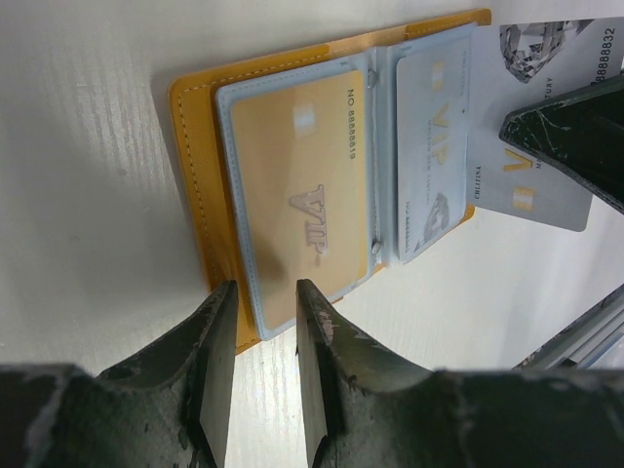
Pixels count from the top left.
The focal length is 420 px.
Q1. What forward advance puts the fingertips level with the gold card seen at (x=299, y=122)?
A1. about 3.5 cm

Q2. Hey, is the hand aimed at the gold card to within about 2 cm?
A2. no

